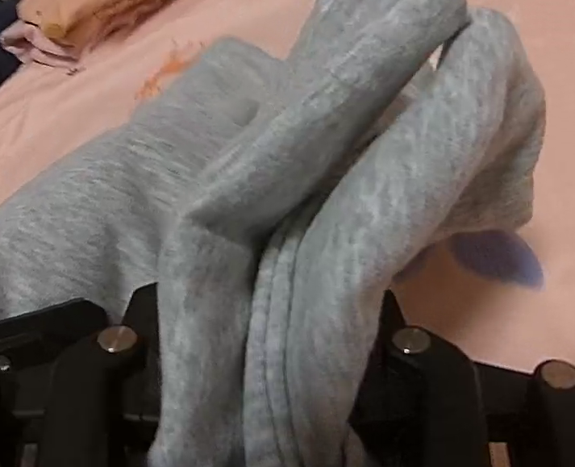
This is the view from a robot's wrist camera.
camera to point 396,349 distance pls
84 millimetres
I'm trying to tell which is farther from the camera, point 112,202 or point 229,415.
Point 112,202
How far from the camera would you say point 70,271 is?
149 millimetres
